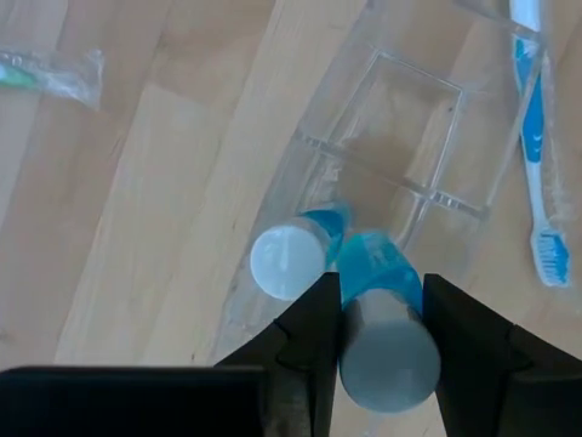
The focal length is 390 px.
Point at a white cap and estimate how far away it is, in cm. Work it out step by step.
Position in the image: (289, 249)
Opposite edges: (259, 286), (313, 232)
Size in the image = √((313 - 259)² + (286 - 232)²) = 76 px
Real size ≈ 2.3 cm
Distance from the camera = focal length · real size / size in the image = 390 · 2.3 / 76 = 11.8 cm
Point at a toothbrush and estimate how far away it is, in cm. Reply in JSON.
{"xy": [548, 242], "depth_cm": 19.7}
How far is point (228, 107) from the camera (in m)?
0.20
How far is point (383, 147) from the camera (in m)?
0.20
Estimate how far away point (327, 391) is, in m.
0.08
